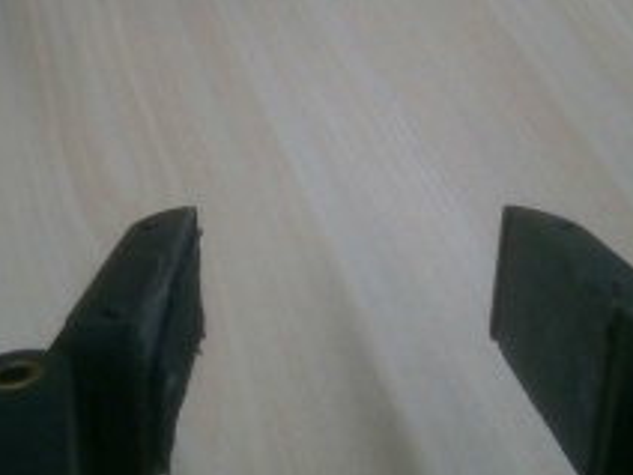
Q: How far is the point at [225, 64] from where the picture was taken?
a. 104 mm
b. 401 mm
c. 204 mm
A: c
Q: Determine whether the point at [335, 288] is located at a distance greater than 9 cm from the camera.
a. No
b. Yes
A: b
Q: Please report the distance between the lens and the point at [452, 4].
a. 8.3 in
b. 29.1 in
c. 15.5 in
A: a
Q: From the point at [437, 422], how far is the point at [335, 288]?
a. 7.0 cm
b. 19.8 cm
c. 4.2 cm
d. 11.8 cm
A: c
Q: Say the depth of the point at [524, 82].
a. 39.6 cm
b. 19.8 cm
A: b
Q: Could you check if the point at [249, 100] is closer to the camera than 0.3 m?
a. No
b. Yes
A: b
